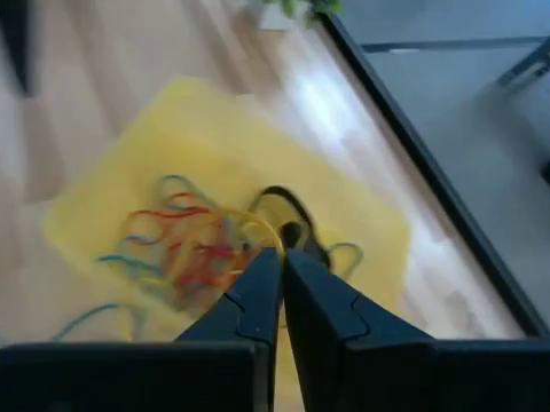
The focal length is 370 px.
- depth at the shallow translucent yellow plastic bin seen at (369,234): 42 cm.
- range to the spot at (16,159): 29 cm.
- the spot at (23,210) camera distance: 28 cm.
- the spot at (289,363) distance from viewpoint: 31 cm.
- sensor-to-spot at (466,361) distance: 4 cm.
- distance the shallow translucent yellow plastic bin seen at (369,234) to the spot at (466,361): 39 cm.
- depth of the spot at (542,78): 311 cm.
